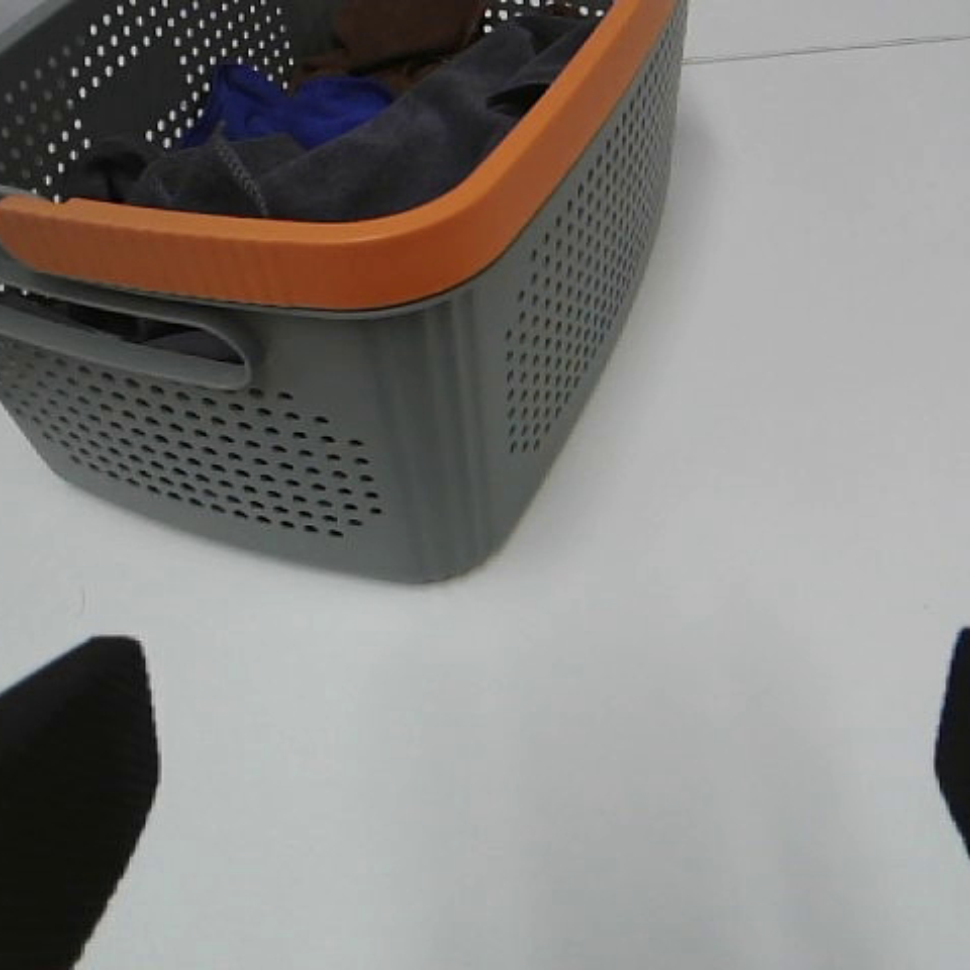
Getting the fingertips onto the towel at column 378, row 150 requires moving 7.9 cm left, 3.0 cm up and 42.2 cm forward.
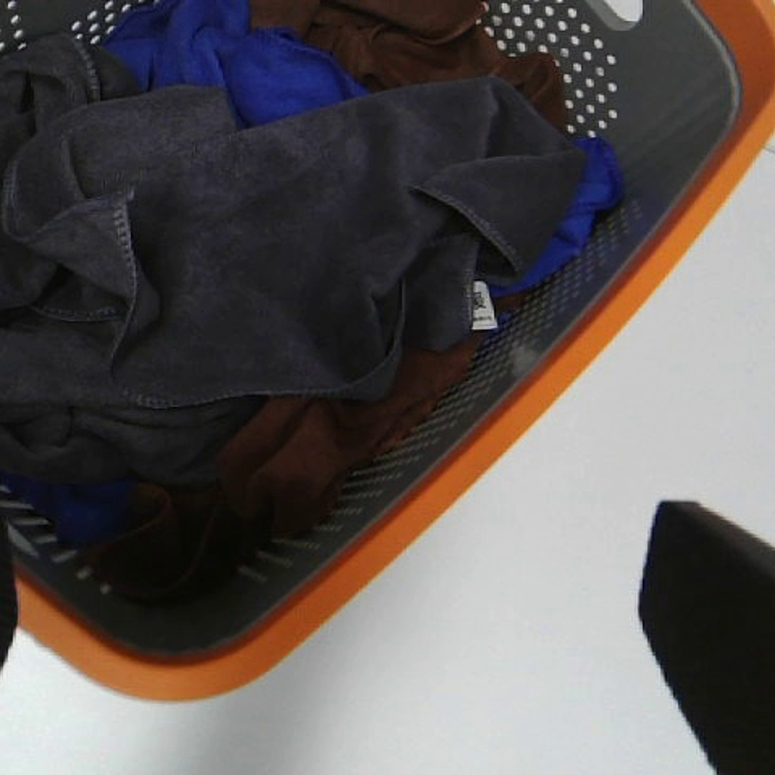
Getting the fingertips onto the orange-rimmed grey basket at column 656, row 112 requires moving 16.6 cm right, 4.2 cm up and 31.0 cm forward.
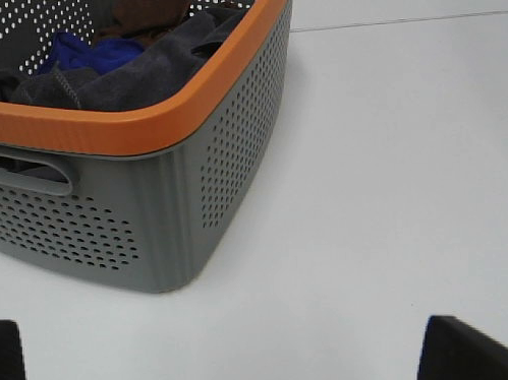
Getting the fingertips onto the towel at column 148, row 71 requires moving 6.8 cm left, 3.4 cm up and 42.7 cm forward.
